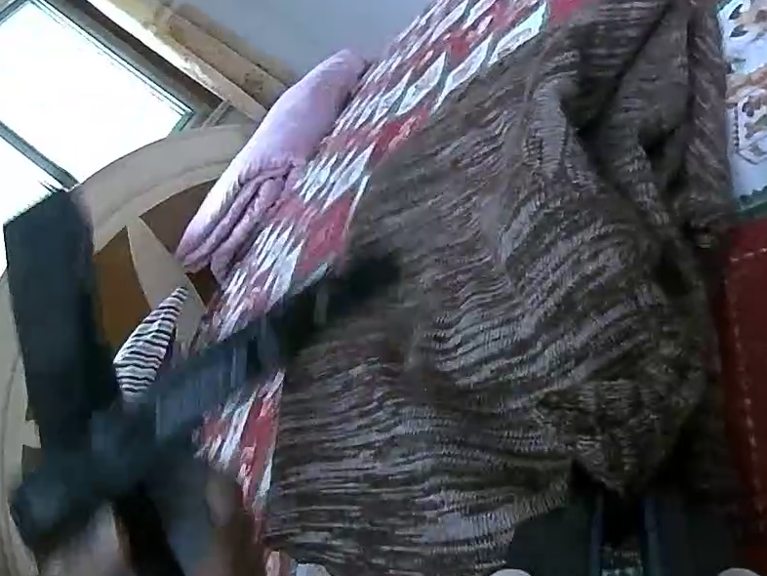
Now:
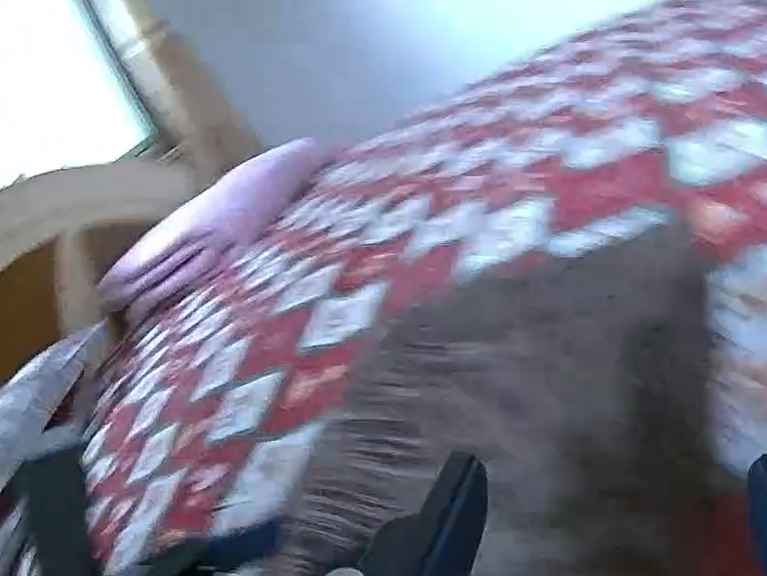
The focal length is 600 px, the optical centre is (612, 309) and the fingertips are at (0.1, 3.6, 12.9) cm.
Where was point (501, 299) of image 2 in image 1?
[486, 89]
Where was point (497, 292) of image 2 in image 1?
[483, 85]
